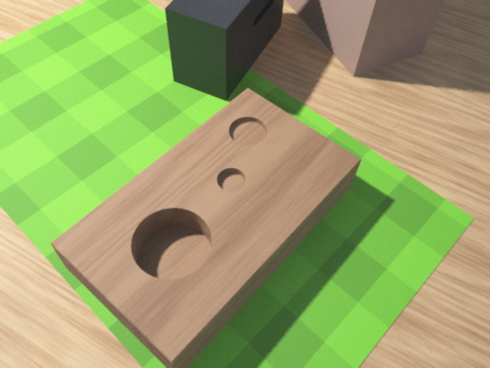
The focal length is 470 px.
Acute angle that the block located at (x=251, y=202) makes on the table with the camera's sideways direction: 49 deg
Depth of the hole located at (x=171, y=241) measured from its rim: 0.02m
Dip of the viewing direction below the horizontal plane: 55 deg
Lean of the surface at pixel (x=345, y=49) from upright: 0 deg
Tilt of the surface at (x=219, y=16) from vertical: 90 deg
